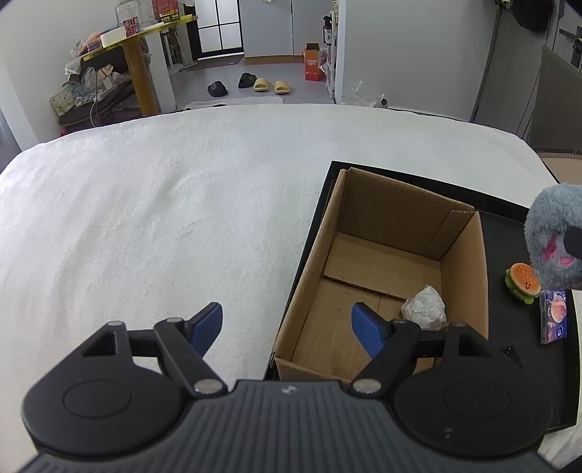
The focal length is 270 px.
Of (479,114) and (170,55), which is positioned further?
(170,55)

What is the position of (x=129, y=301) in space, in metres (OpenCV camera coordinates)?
(-0.188, 0.070, 0.277)

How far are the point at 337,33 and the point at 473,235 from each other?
147.8 cm

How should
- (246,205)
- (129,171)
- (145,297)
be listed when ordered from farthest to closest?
(129,171), (246,205), (145,297)

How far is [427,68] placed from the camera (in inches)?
43.39

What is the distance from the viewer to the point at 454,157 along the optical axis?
433 millimetres

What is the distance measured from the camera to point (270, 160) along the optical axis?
16.98 inches

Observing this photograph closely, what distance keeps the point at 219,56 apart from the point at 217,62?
19.4 centimetres

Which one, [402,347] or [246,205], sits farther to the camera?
[246,205]

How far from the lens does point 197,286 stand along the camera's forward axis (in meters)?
0.288

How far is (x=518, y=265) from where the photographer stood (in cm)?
24.5

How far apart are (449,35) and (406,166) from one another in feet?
4.116

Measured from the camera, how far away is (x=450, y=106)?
1.257m

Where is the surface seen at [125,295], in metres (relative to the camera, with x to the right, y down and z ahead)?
(-0.196, 0.065, 0.281)

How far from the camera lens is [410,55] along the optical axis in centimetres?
106.0

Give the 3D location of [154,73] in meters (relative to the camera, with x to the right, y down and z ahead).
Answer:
(-0.757, -0.962, 1.189)

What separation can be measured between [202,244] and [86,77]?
1311 mm

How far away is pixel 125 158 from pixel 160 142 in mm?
85

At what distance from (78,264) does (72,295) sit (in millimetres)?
55

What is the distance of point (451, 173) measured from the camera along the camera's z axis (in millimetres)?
405

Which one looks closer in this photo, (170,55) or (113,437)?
(113,437)

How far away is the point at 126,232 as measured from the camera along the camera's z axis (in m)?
0.348

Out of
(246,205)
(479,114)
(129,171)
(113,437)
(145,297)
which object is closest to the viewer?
(113,437)
